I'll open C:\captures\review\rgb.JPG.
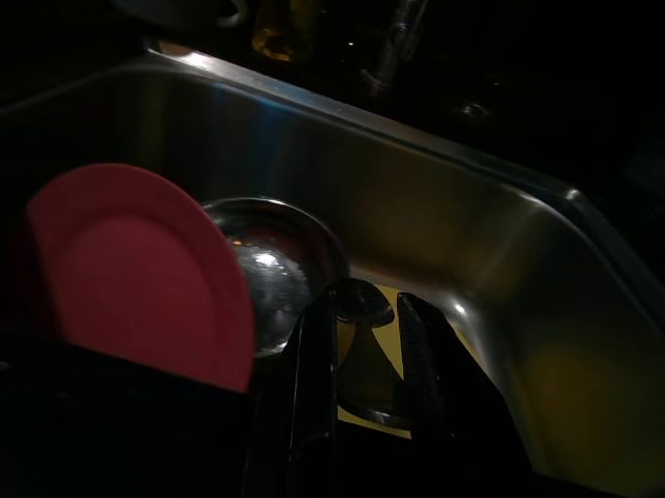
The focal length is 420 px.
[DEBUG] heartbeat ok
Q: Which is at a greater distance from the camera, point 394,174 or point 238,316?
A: Point 394,174.
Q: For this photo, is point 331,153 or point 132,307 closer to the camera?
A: Point 132,307.
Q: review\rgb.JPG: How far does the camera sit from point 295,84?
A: 464 mm.
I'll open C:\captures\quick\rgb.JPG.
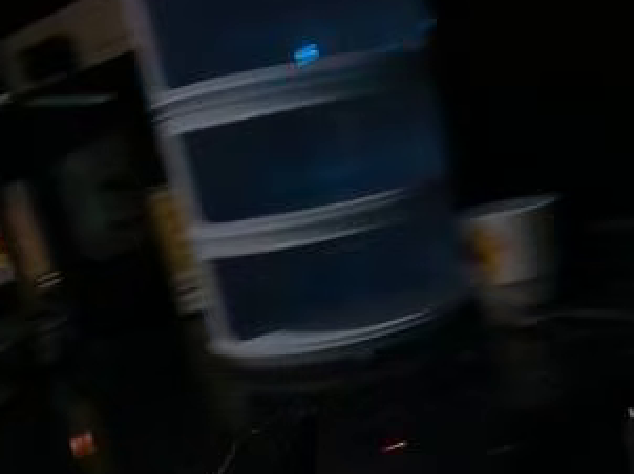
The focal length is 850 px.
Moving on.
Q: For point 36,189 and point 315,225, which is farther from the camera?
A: Point 36,189.
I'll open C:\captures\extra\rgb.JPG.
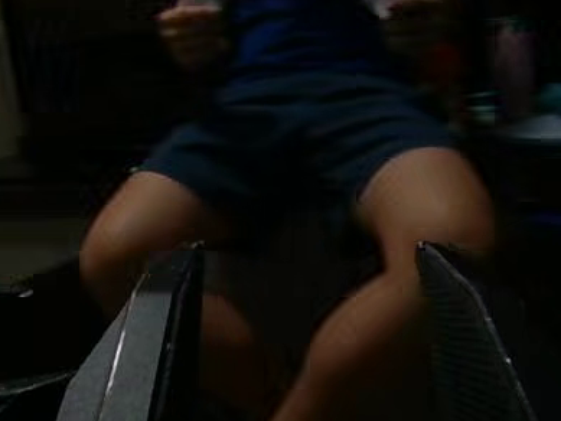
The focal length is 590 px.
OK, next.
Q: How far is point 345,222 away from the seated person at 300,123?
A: 160 mm.
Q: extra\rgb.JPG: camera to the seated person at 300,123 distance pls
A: 855 mm.
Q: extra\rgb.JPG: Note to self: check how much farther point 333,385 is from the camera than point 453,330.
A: 588 mm.
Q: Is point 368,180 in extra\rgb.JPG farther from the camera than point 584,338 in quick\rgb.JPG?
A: Yep.
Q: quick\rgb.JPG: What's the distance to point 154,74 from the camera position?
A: 677 mm.
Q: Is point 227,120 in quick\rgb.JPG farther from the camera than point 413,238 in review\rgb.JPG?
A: Yep.
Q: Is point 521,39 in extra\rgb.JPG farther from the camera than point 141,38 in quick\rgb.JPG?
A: Yep.
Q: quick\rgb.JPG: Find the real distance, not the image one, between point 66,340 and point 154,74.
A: 332 mm.
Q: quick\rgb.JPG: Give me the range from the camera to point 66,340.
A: 881 mm.
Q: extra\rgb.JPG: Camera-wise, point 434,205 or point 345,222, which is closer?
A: Point 434,205.
